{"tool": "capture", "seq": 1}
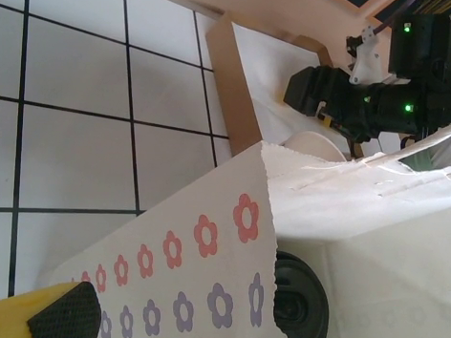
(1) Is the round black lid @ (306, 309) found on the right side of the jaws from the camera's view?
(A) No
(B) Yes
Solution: (B) Yes
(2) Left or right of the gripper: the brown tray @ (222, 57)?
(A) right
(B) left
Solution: (B) left
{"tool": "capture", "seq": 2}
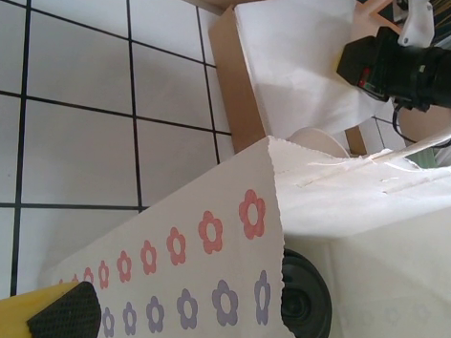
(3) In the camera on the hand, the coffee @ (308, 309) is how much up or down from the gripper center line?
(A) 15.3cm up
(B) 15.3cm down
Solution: (B) 15.3cm down
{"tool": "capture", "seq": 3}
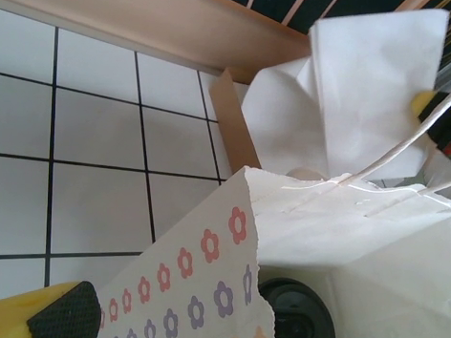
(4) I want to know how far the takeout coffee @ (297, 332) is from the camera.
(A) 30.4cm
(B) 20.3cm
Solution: (A) 30.4cm
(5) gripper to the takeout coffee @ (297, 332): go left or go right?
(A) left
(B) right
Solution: (B) right
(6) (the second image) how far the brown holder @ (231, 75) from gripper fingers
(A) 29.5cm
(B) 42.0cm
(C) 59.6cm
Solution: (B) 42.0cm
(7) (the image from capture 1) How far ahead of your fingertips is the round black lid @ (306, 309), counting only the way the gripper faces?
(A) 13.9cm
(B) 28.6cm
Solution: (A) 13.9cm
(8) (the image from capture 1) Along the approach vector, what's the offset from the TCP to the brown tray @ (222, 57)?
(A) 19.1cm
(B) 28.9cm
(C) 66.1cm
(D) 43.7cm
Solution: (D) 43.7cm
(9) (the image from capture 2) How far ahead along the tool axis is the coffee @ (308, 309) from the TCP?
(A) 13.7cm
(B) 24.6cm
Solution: (A) 13.7cm
